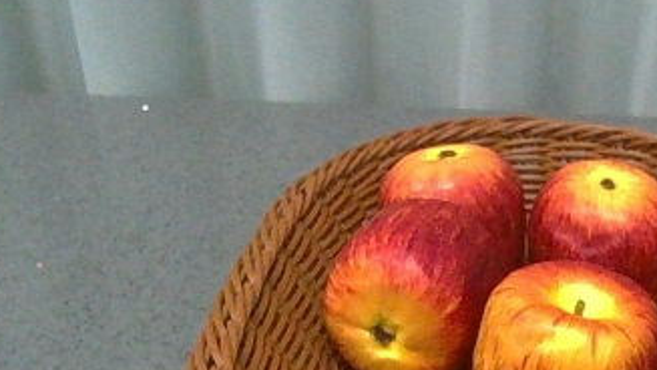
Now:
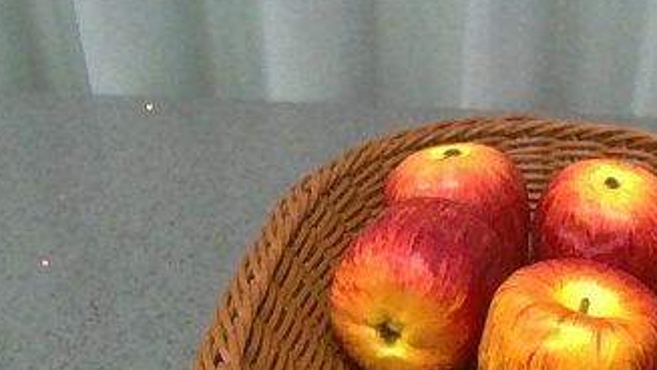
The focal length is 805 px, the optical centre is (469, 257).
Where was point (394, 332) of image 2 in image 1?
[389, 335]
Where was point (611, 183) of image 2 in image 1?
[607, 184]
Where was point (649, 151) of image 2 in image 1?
[646, 152]
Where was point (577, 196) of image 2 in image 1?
[573, 197]
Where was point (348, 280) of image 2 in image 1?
[342, 282]
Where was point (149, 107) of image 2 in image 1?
[145, 108]
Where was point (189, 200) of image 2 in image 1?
[185, 201]
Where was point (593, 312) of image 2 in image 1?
[589, 314]
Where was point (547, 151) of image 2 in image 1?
[543, 152]
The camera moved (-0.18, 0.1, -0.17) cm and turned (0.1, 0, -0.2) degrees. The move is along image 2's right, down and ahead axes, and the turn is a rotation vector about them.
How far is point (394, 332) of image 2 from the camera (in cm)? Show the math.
In image 1: (389, 335)
Lens distortion: small
With the camera's turn undone = (389, 335) rotated by (-0.1, 0, 0.2) degrees = (389, 336)
Disparity in x = 389 − 394 = -5 px, too small to triangulate
Estimated depth ≈ 30.4 cm
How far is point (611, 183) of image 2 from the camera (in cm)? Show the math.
In image 1: (607, 184)
Lens distortion: small
With the camera's turn undone = (607, 184) rotated by (-0.1, 0, 0.2) degrees = (607, 186)
Disparity in x = 607 − 611 = -4 px, too small to triangulate
Estimated depth ≈ 35.3 cm
